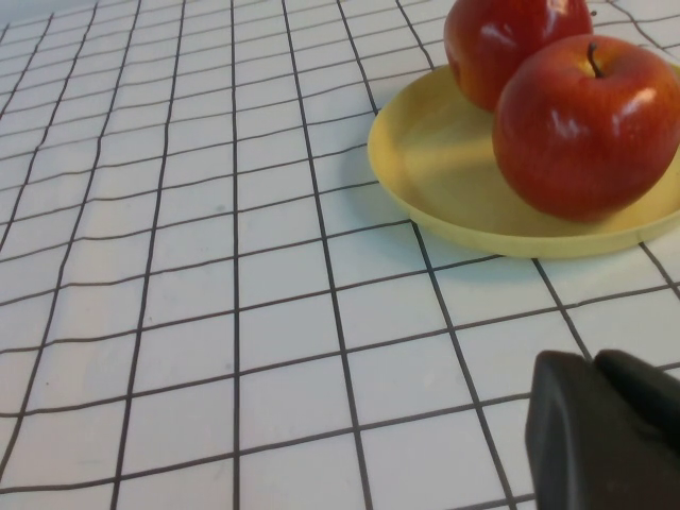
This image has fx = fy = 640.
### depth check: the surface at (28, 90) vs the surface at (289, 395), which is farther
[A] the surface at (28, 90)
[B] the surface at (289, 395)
A

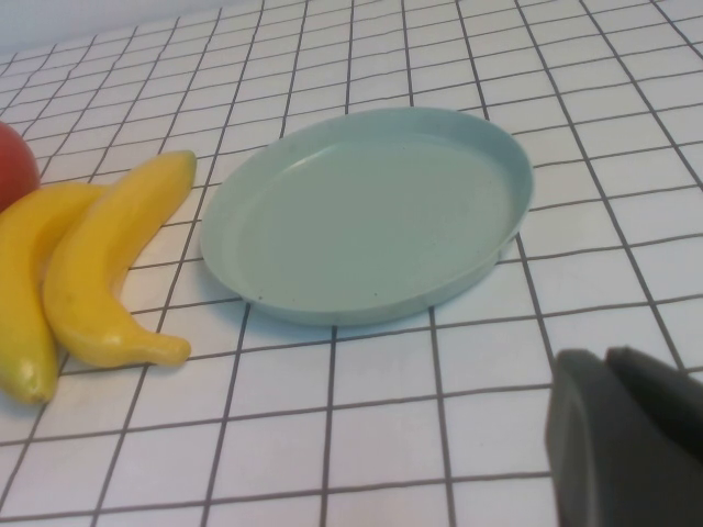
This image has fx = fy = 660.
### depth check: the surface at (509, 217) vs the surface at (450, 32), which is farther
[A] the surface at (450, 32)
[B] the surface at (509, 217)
A

